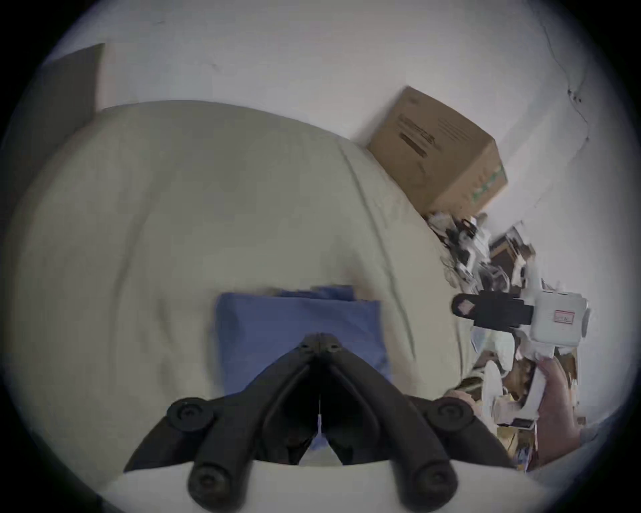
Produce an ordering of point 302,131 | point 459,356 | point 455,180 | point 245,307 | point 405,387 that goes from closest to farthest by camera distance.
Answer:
point 245,307 → point 405,387 → point 459,356 → point 455,180 → point 302,131

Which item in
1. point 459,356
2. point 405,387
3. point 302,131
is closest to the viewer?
point 405,387

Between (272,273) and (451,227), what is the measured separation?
32.72 inches

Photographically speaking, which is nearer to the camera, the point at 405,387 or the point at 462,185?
the point at 405,387

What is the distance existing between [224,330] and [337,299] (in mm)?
168

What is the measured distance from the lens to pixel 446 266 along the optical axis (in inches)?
23.48

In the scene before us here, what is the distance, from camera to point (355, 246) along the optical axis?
15.69 inches

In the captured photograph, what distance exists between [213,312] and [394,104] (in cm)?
126.1

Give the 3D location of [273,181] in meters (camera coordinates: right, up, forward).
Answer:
(-0.107, 0.171, 0.400)

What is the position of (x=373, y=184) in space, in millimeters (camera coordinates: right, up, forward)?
(198, 275, 667)

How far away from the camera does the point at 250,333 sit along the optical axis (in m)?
0.201

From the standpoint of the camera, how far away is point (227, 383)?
0.163m

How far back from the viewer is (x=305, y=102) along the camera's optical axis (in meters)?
0.716

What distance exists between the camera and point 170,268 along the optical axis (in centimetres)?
20.1

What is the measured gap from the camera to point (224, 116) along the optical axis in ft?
1.682

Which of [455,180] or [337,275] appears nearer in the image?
[337,275]

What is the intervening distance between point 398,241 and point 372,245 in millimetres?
126

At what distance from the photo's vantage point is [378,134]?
3.093 ft

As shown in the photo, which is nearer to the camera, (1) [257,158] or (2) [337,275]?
(2) [337,275]

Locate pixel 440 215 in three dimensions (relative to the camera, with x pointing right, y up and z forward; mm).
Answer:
(524, 185, 717)

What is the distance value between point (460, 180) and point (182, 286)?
0.934m

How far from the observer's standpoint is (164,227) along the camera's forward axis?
0.732 ft

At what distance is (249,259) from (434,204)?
795mm
